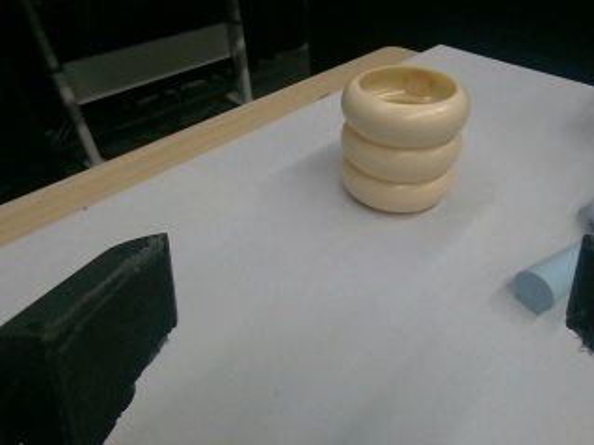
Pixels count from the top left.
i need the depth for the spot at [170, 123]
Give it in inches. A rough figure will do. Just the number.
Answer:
75
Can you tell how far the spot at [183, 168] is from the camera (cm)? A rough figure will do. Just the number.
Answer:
42
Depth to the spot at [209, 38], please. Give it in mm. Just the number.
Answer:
1789
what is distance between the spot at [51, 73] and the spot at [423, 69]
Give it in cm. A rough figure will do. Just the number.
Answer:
145
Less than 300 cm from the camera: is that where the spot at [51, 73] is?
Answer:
Yes
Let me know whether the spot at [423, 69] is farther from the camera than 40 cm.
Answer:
No
